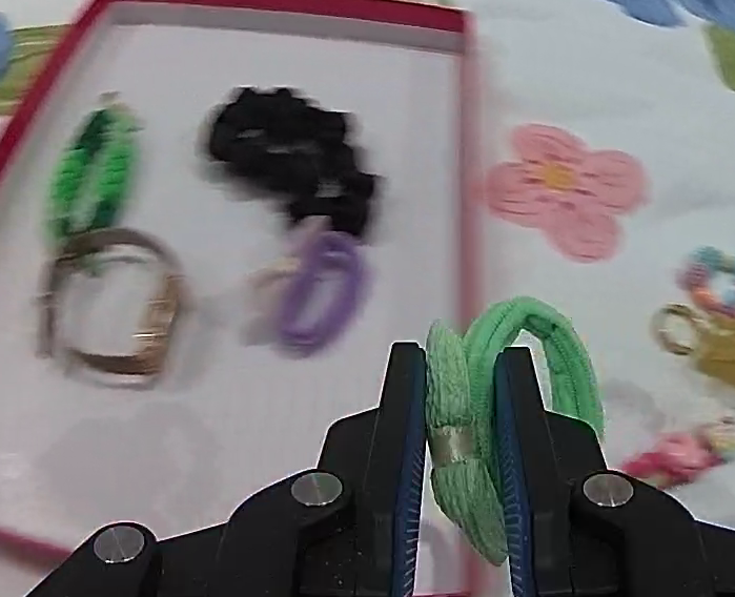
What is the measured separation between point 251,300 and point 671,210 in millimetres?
201

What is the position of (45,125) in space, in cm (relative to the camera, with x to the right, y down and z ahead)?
(-15.8, -7.7, 27.9)

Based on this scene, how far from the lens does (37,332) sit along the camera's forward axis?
0.233 m

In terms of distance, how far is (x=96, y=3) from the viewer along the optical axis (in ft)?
1.020

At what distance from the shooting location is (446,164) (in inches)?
11.57

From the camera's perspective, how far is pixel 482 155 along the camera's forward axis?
0.300 m

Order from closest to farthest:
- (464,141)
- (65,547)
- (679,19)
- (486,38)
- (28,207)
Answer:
(65,547), (28,207), (464,141), (486,38), (679,19)

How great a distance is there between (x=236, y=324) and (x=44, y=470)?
0.094 m

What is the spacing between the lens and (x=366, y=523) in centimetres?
8.2

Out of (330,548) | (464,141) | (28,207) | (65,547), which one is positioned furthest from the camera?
(464,141)

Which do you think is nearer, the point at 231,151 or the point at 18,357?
the point at 18,357

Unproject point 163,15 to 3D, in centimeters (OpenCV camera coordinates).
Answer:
(-11.8, -15.2, 32.5)

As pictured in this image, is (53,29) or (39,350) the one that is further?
(53,29)

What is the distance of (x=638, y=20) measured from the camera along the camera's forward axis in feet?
1.176

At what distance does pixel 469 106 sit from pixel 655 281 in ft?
0.394

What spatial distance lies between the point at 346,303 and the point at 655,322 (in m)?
0.132

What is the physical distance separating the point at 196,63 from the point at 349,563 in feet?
0.970

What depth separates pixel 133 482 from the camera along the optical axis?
212 millimetres

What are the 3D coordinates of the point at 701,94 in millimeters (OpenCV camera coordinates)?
(199, -119, 337)

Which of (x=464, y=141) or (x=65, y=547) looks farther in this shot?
(x=464, y=141)

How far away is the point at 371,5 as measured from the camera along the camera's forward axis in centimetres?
32.1

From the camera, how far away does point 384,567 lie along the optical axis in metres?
0.076

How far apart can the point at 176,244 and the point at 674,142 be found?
257 mm
